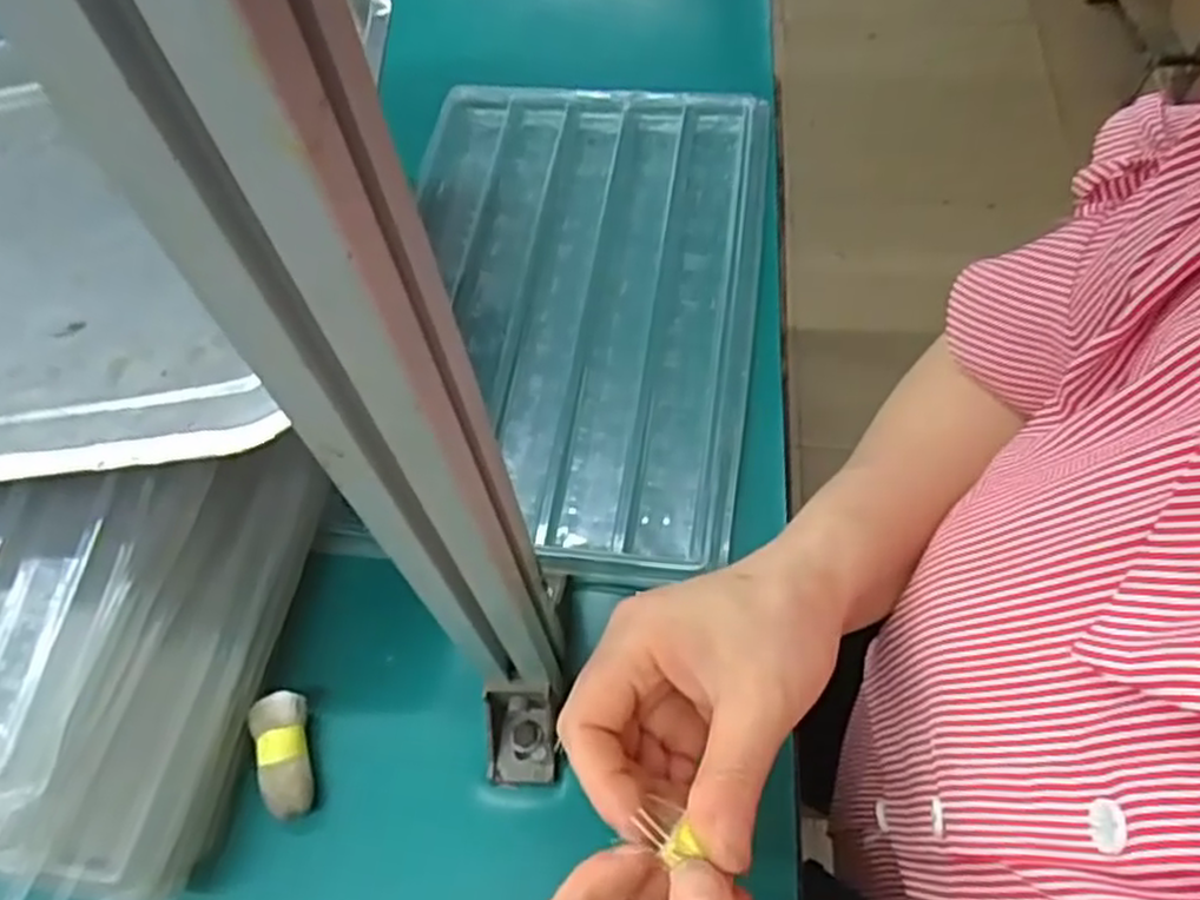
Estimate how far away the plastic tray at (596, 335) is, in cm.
48.8
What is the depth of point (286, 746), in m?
0.363
